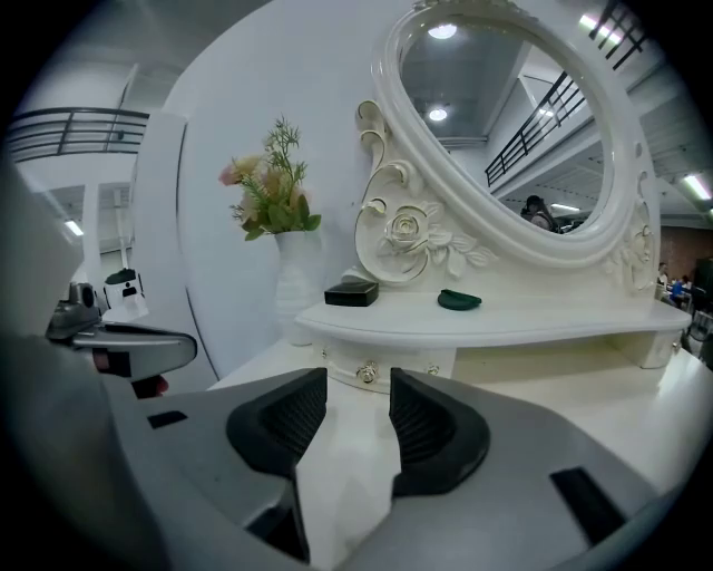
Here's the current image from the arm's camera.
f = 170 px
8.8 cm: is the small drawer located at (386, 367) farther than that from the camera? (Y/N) Y
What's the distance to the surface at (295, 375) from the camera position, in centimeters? Around 9 cm.
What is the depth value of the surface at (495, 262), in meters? 0.20 m, roughly.
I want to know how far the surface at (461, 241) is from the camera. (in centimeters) It's 21 cm away.
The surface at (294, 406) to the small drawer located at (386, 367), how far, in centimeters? 12 cm or so.
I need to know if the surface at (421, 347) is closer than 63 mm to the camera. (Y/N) N
